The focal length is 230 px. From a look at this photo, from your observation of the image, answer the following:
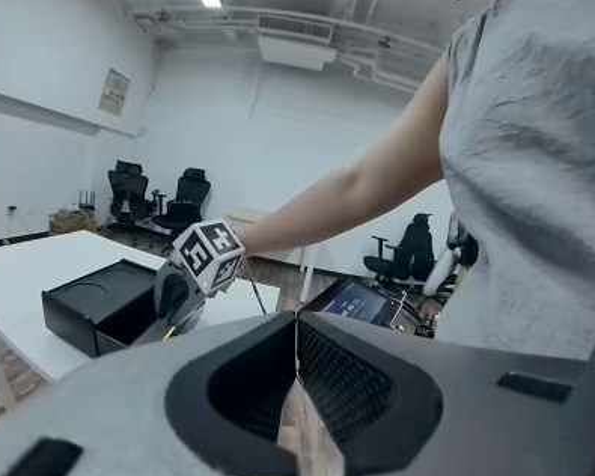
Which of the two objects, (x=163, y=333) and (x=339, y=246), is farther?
(x=339, y=246)

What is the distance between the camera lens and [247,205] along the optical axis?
3140 mm

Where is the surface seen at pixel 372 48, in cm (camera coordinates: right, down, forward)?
(94.0, -223.9, 209.6)

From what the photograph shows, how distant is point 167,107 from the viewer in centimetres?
281.1

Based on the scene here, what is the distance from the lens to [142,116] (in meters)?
2.83

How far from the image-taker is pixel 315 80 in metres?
2.74

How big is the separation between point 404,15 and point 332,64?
3.920 ft

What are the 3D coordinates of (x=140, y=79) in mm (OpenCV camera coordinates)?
(-2344, -2269, 2432)

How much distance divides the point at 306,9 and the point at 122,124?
2987 millimetres

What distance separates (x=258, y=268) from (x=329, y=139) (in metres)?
2.02

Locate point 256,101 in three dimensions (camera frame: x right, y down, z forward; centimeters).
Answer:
(-57.8, -191.4, 281.6)

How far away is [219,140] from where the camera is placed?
294.3 centimetres

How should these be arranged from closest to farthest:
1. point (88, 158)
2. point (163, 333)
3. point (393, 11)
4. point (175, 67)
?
point (163, 333) < point (393, 11) < point (88, 158) < point (175, 67)

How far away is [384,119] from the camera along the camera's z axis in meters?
2.84

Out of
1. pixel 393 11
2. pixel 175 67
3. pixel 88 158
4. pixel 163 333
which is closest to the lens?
pixel 163 333

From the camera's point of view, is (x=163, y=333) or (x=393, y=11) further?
(x=393, y=11)

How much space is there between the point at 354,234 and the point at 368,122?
1.60m

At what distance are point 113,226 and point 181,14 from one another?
3154mm

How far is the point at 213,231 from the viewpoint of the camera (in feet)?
1.05

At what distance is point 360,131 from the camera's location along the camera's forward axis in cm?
289.0

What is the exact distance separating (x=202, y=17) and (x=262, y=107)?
1.52 metres

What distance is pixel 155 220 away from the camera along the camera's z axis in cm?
253.9
